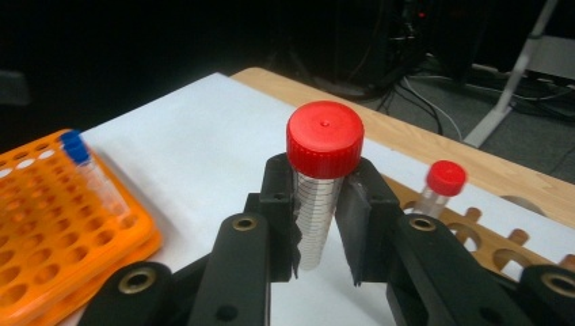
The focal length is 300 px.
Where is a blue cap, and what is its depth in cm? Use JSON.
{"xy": [75, 147], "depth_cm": 24.7}
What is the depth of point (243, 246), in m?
0.06
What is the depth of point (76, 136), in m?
0.26
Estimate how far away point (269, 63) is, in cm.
160.0
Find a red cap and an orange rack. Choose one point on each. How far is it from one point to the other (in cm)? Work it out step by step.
Red cap: pixel (324, 124), depth ~ 8.5 cm
Orange rack: pixel (68, 243), depth ~ 26.4 cm
Gap across the image ~ 22.5 cm
Depth gap = 26.4 - 8.5 = 17.9 cm
Straight-line distance = sqrt(gap across the image**2 + depth gap**2) = sqrt(22.5**2 + 17.9**2) = 28.8 cm
